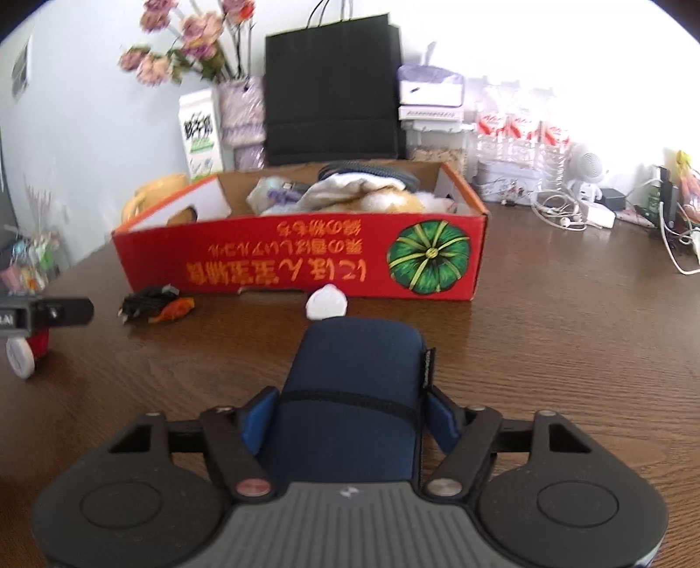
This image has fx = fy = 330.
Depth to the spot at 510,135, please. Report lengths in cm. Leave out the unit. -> 46
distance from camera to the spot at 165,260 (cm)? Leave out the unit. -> 25
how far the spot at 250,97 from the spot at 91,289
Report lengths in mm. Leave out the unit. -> 458
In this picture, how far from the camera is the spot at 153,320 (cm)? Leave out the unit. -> 24
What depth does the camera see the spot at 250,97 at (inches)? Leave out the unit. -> 20
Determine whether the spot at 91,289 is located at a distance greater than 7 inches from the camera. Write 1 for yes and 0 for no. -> 1
